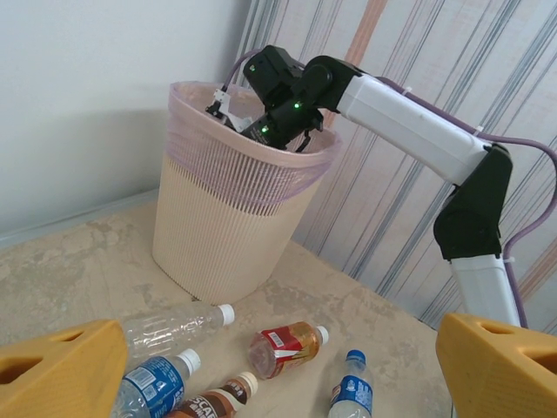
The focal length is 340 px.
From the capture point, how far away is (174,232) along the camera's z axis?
551mm

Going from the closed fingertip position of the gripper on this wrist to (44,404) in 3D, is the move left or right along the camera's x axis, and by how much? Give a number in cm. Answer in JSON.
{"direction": "left", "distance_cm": 4.6}

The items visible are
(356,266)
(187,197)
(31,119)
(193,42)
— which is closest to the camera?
(187,197)

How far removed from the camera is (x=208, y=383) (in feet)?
1.482

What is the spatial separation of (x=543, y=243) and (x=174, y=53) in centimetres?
84.4

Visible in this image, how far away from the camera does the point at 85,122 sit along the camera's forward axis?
0.647m

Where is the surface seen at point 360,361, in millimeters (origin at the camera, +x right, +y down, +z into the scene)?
(133, 240, 524)

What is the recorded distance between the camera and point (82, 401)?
7.7 cm

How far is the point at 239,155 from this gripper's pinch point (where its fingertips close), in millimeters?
356

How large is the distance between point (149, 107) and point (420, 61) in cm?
58.1

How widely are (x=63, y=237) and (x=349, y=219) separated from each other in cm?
59.9

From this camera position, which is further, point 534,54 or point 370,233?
point 370,233

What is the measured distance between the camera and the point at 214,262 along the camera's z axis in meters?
0.530

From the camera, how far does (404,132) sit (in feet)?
1.353

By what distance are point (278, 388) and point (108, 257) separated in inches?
13.96

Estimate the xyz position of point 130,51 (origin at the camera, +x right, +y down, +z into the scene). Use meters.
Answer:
(-0.279, -0.298, 0.647)

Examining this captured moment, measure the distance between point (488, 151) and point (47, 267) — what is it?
0.627 metres

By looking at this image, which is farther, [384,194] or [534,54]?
[384,194]

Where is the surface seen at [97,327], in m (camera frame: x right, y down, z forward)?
(-0.045, 0.031, 0.086)

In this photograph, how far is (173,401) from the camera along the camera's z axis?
373 millimetres

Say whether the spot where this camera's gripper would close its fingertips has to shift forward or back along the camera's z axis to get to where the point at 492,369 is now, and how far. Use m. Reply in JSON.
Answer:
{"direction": "back", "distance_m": 0.025}

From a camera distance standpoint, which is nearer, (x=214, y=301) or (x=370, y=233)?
(x=214, y=301)

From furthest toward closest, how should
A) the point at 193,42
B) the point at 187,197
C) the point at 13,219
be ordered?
the point at 193,42, the point at 13,219, the point at 187,197

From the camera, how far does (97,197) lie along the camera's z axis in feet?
2.497

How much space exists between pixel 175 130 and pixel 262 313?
1.106 feet

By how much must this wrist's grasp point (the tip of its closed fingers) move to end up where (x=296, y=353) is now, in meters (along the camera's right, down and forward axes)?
(0.030, 0.173, 0.387)

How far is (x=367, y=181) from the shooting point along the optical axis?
779mm
